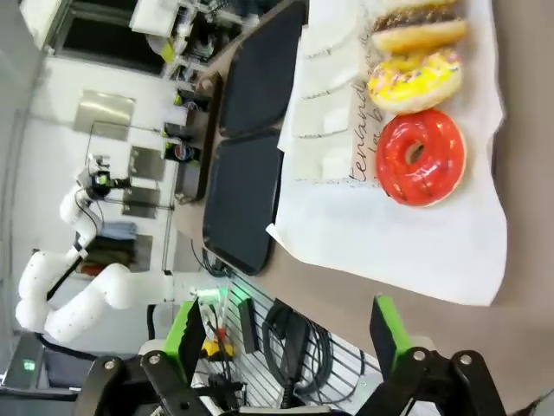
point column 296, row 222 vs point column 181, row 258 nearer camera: point column 296, row 222
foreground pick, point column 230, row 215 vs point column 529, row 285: point column 529, row 285
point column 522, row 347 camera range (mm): 181
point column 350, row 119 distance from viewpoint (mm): 300
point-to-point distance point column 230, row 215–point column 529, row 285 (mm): 563
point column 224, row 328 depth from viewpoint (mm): 945
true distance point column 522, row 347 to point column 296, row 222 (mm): 309
